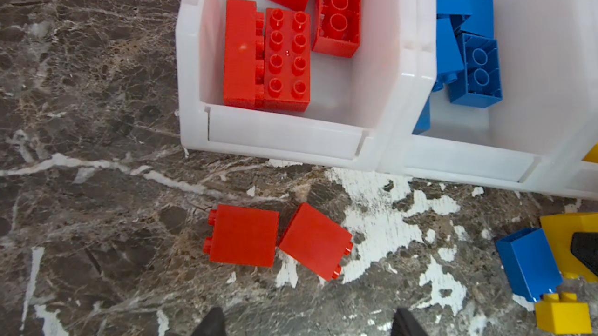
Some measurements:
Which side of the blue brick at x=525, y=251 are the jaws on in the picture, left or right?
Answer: left
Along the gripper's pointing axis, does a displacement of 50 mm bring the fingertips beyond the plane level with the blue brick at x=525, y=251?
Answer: no
